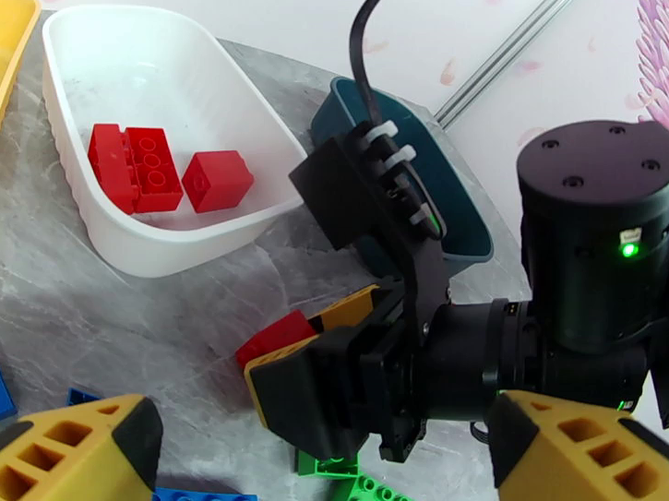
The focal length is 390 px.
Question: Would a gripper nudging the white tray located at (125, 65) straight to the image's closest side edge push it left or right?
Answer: left

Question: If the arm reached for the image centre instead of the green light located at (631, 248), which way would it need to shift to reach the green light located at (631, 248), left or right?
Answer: right

